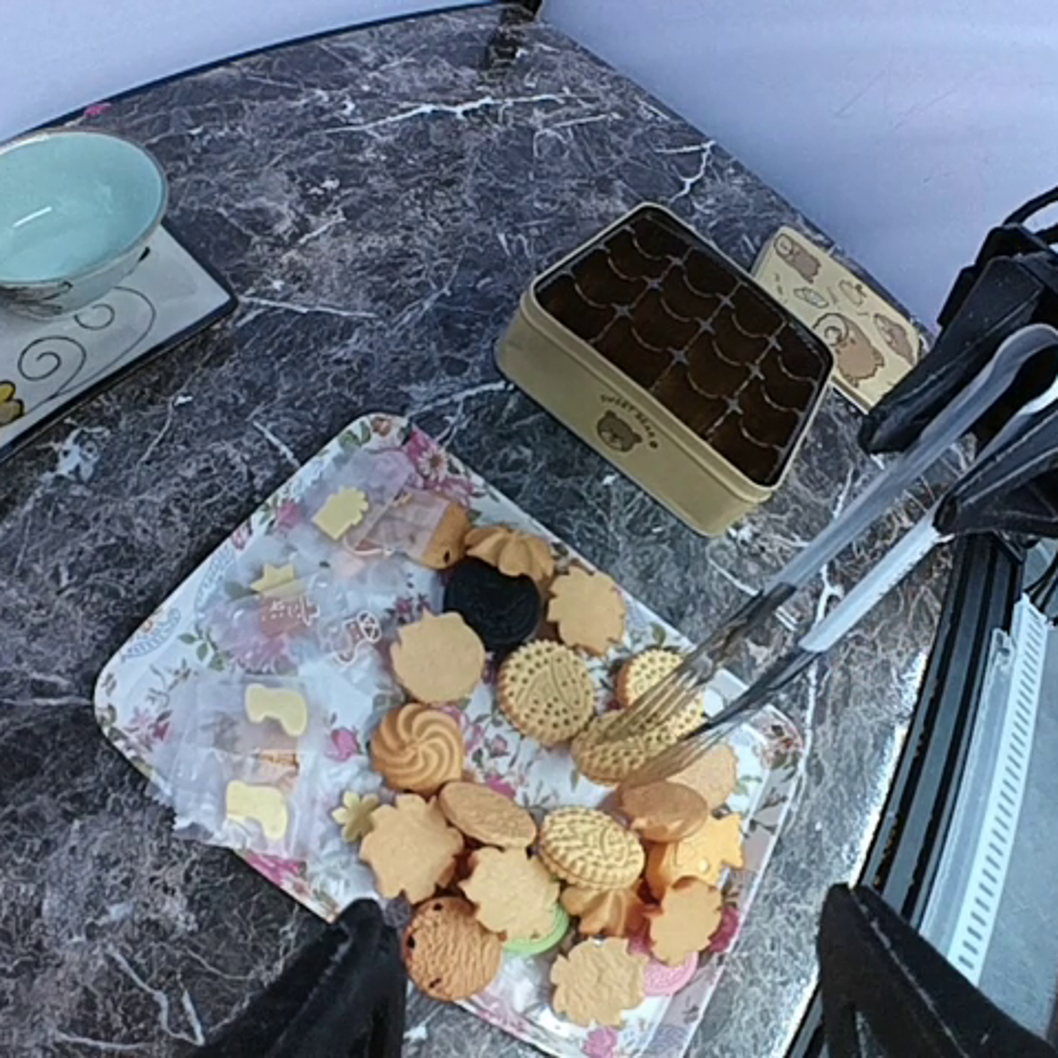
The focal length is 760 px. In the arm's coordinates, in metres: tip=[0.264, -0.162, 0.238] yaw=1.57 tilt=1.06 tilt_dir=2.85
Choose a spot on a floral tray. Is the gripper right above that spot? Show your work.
Floral tray: at (142, 688)
Where the gripper would land: (355, 941)
Offset right in the image ~ -0.101 m
Offset up in the image ~ 0.087 m
Image right, in the arm's axes = (cos(yaw), sin(yaw)) = (cos(1.57), sin(1.57)) = (0.001, 1.000)
Image up, in the arm's axes = (-sin(yaw), cos(yaw)) = (-1.000, 0.001)
Move = offset right * image right + offset up * image up = -0.101 * (0.001, 1.000) + 0.087 * (-1.000, 0.001) = (-0.087, -0.101) m
Goal = tip + move = (0.264, -0.162) + (-0.087, -0.101) = (0.177, -0.263) m
Length of the move = sqrt((-0.087)**2 + (-0.101)**2) = 0.133 m
Lined up (within 0.02 m)? 0.133 >= 0.02, so no
